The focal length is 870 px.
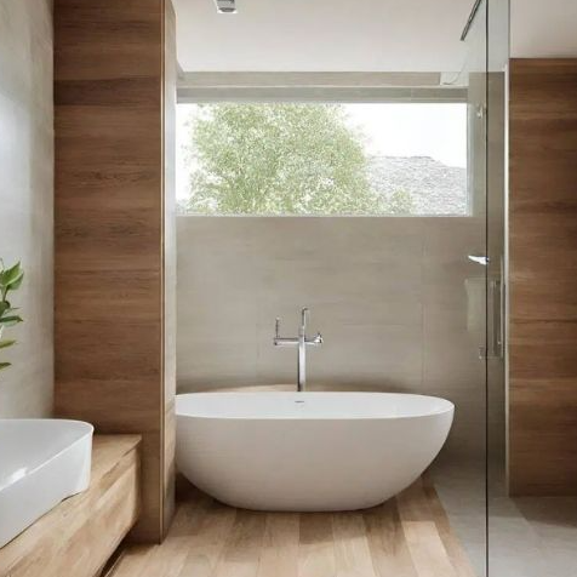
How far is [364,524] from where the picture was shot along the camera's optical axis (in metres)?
4.30

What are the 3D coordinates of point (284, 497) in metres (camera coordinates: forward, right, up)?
(4.39, -0.02, -1.06)

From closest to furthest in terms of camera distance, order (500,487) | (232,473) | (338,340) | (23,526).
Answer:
(23,526), (500,487), (232,473), (338,340)

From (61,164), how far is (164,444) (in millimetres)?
1366

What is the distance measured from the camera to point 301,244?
5.53 m

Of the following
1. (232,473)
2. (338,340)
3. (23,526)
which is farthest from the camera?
(338,340)

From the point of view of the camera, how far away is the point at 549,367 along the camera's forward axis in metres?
4.93

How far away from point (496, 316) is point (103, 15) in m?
2.18

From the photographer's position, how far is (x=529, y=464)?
4574 mm

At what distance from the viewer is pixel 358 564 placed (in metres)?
3.70

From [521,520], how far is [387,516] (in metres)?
0.72

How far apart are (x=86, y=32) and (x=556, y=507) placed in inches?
128

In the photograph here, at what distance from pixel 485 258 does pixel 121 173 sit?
164 centimetres

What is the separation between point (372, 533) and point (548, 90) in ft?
8.08

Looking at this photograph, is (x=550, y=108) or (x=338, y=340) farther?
(x=338, y=340)

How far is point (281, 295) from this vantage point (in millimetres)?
5522

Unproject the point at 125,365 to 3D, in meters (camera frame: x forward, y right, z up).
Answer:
(3.91, -0.74, -0.35)

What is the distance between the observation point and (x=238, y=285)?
5.50 meters

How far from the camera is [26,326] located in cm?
347

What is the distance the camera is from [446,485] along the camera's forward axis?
16.7ft

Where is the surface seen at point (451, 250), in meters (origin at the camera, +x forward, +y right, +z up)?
(5.55, 1.03, 0.24)

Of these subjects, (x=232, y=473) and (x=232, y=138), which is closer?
(x=232, y=473)

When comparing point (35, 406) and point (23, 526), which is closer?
point (23, 526)
